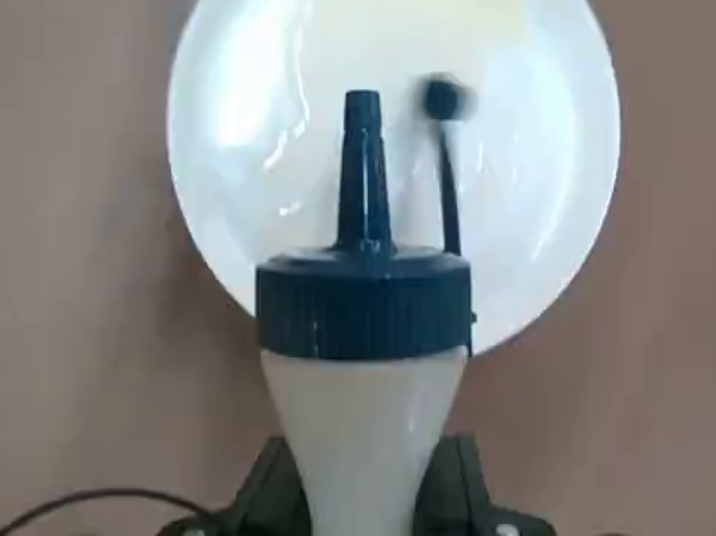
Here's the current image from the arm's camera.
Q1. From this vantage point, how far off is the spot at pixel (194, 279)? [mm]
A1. 239 mm.

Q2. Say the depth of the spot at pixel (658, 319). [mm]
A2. 288 mm.

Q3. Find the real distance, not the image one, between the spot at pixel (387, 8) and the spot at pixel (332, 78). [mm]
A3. 35 mm.

